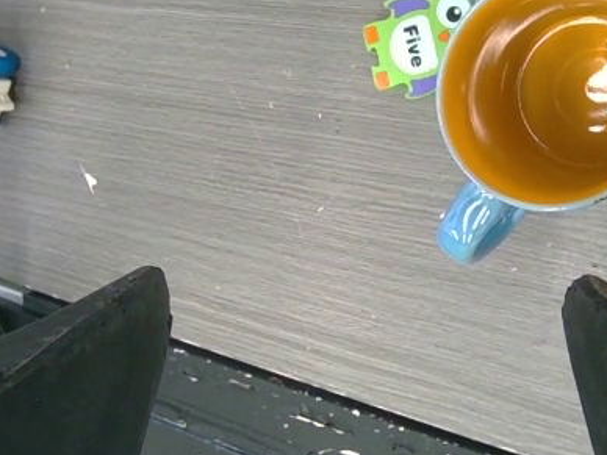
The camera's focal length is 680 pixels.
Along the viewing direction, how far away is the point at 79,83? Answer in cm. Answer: Roughly 50.2 cm
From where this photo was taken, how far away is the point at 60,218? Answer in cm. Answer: Roughly 53.6 cm
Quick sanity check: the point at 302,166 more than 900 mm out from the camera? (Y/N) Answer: N
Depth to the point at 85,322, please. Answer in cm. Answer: Roughly 11.5 cm
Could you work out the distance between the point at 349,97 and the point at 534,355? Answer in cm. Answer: Roughly 18.0 cm
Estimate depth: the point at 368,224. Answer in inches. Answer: Roughly 15.9 in
